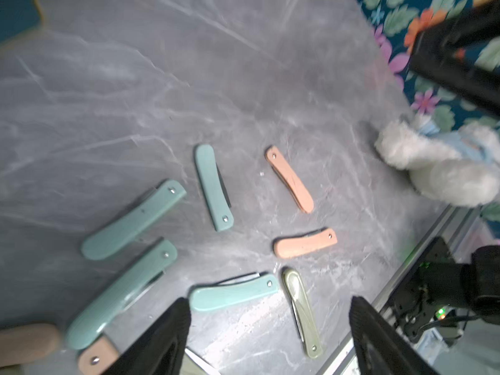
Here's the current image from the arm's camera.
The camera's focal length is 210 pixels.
<question>pointing at the olive knife at pixel [301, 311]: required horizontal and vertical move
Answer in a sentence.</question>
<answer>To center the olive knife at pixel [301, 311] on the tool axis, the gripper moves 3.2 cm to the right and 14.7 cm down.</answer>
<question>Tell me the gap between the fingertips and the mint-teal knife at pixel [232, 294]. Reply in plain English.</question>
<answer>Straight-line range from the fingertips to the mint-teal knife at pixel [232, 294]: 14.9 cm.</answer>
<question>Quick check: fingertips to the olive knife at pixel [301, 311], along the approach axis, how far? Answer in a sentence.</question>
<answer>Along where the gripper points, the separation between its tips and the olive knife at pixel [301, 311] is 9.9 cm.</answer>
